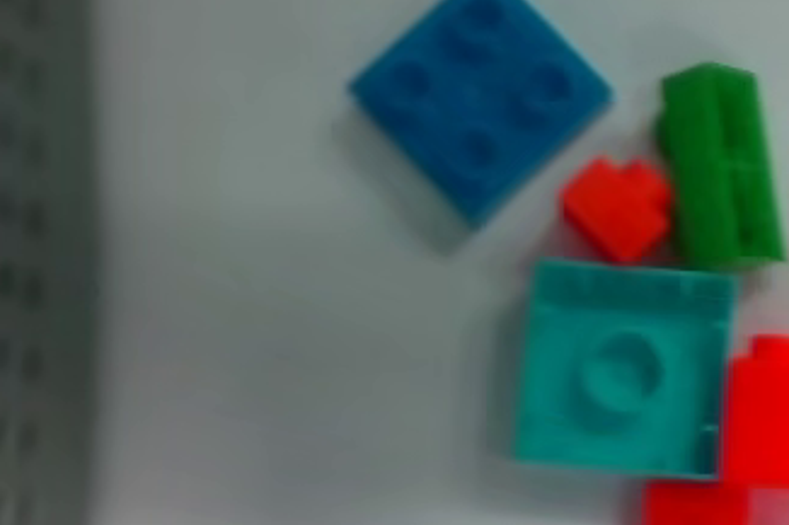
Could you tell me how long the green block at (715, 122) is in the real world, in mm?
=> Approx. 31 mm.
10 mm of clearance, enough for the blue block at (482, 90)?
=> No.
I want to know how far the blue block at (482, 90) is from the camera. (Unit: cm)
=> Approx. 23.3 cm.
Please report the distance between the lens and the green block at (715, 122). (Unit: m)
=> Approx. 0.223 m.
